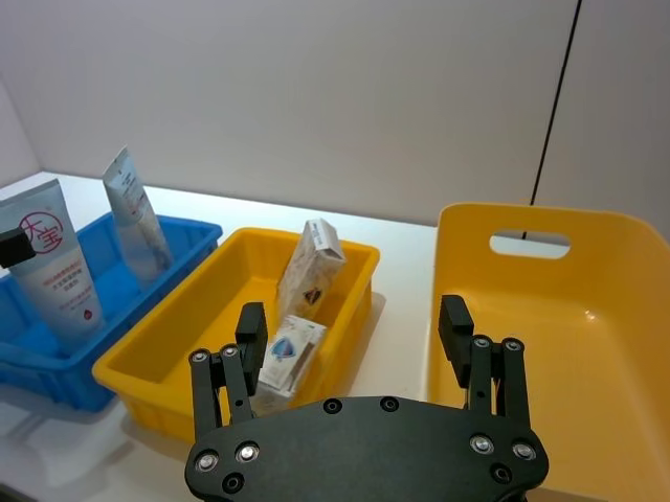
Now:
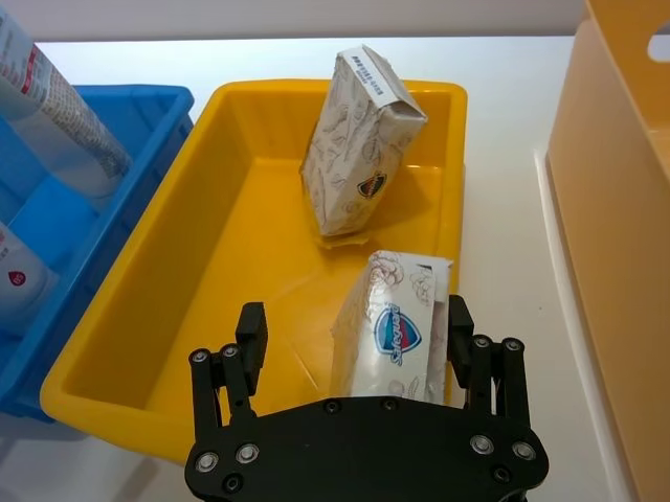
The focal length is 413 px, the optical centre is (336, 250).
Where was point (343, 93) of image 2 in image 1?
[305, 242]
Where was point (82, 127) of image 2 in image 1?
[154, 237]
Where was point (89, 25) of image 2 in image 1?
[168, 179]
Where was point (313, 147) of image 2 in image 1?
[286, 271]
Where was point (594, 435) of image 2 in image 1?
hidden
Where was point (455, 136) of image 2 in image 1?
[364, 274]
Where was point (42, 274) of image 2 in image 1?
[99, 319]
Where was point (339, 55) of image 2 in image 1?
[307, 222]
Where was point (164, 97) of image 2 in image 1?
[205, 229]
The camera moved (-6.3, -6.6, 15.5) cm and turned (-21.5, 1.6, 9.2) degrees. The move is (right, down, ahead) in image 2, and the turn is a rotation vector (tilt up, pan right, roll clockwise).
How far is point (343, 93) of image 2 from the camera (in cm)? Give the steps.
In image 1: (305, 242)
Lens distortion: small
Without the rotation = (305, 242) rotated by (21.5, -1.6, -9.2) degrees = (276, 85)
Disparity in x = 276 - 343 = -67 px
Pixels from centre = 276 - 336 = -60 px
Depth = (focal length × move right - pixels from centre × move ahead) / disparity = (413 × (-6.3) - (-60) × 15.5) / (-67) = (-2601.9 - (-930)) / (-67) = -1671.9 / (-67) = 25.0 cm
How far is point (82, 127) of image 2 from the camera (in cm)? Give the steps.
In image 1: (154, 237)
Lens distortion: small
Without the rotation = (154, 237) rotated by (21.5, -1.6, -9.2) degrees = (113, 106)
Disparity in x = 113 - 82 = 31 px
Pixels from centre = 113 - 336 = -223 px
Depth = (focal length × move right - pixels from centre × move ahead) / disparity = (413 × (-6.3) - (-223) × 15.5) / 31 = (-2601.9 - (-3456.5)) / 31 = 854.6 / 31 = 27.6 cm
